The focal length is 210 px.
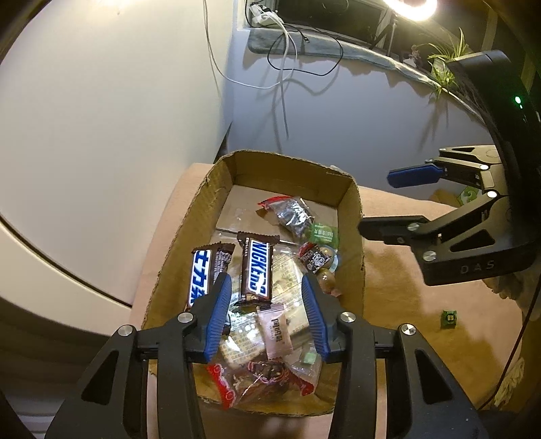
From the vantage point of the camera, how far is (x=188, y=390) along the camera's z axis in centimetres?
4.1

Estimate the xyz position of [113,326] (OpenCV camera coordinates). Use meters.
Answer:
(-0.159, 0.106, 0.151)

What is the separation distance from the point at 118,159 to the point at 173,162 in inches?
5.24

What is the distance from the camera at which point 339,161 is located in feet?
2.419

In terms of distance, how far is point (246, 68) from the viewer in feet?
1.575

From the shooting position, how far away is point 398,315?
8.22 inches

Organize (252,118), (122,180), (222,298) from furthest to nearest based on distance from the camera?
(252,118) → (122,180) → (222,298)

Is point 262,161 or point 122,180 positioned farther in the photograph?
point 262,161

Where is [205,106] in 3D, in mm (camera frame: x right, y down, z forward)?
(-130, -248, 372)

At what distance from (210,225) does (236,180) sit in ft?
0.278

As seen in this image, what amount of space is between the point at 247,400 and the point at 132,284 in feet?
0.605

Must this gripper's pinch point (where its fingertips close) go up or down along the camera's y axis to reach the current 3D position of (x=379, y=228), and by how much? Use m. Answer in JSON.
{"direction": "up", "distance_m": 0.032}

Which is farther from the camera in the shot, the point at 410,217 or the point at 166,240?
the point at 166,240

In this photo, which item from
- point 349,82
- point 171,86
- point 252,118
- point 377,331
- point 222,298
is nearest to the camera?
point 377,331

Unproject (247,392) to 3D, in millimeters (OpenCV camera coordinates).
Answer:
(-14, 119, 110)

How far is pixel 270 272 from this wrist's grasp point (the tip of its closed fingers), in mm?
45

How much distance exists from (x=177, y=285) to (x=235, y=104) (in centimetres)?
61.0

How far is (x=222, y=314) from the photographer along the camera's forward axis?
0.091 meters

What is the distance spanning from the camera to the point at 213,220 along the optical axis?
0.245m

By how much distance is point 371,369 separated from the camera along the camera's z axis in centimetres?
4.5

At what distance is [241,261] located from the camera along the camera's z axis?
183 millimetres

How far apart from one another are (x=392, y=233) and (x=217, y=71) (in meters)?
0.484

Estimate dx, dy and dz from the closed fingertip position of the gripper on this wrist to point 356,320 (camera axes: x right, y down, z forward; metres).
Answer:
(0.035, 0.003, -0.061)

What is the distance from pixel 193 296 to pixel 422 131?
0.839m

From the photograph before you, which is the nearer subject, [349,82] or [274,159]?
[274,159]

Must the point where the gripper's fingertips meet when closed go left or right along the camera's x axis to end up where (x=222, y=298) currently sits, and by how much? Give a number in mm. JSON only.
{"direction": "left", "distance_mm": 22}

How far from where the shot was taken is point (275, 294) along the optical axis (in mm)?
179
